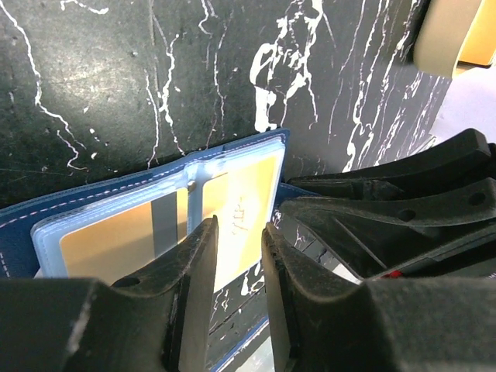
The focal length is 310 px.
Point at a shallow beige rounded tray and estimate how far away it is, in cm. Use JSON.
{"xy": [457, 34], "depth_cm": 26.6}
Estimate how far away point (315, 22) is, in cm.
16.8
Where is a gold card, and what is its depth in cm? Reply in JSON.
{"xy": [107, 249], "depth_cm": 11.7}
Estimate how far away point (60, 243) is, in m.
0.101
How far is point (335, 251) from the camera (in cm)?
21.1
